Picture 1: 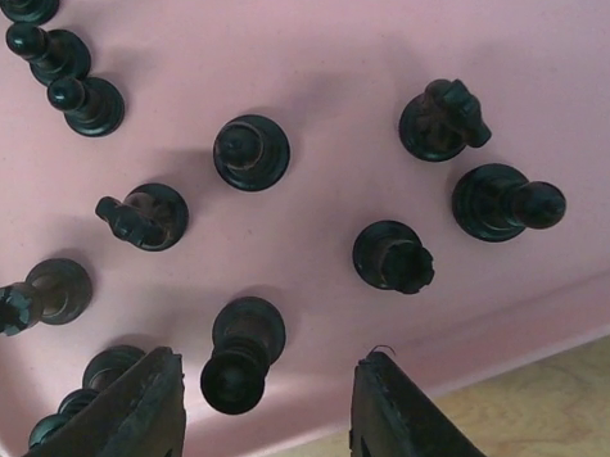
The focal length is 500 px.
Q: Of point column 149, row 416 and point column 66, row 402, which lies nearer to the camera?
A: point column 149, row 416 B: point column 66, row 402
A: A
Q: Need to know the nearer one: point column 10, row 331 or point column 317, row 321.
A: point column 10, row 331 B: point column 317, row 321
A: A
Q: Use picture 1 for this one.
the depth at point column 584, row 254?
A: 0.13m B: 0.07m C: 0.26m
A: A
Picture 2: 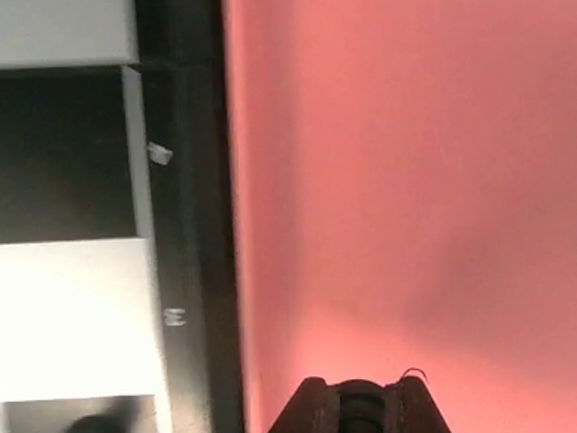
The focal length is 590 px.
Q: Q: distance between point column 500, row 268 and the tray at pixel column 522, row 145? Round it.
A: 0.03m
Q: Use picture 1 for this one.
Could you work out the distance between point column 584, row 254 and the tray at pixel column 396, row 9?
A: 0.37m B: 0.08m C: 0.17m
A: B
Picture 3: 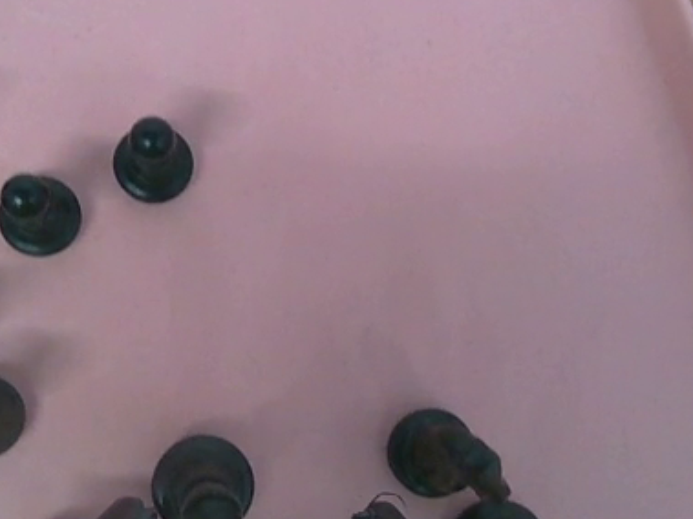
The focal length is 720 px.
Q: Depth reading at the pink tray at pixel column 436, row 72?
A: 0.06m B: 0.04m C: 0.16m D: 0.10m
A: C
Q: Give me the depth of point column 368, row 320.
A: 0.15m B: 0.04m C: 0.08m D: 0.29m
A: A
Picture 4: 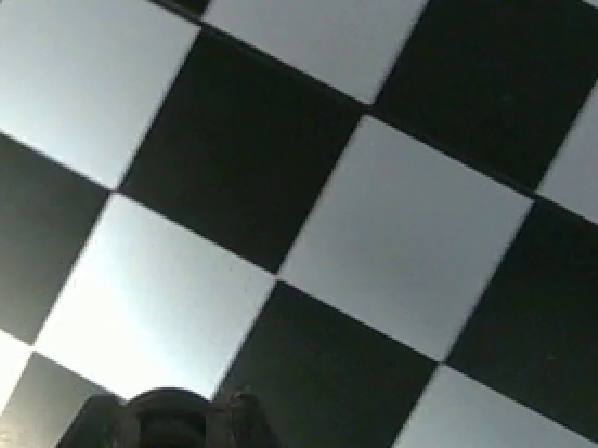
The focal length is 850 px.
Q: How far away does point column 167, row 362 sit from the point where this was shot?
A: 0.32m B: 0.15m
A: B
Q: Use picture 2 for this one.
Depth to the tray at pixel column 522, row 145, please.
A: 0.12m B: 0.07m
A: A
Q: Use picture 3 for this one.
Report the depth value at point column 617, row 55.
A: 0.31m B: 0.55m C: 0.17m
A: C
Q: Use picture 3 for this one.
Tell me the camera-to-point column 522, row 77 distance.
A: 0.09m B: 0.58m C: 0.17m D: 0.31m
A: C
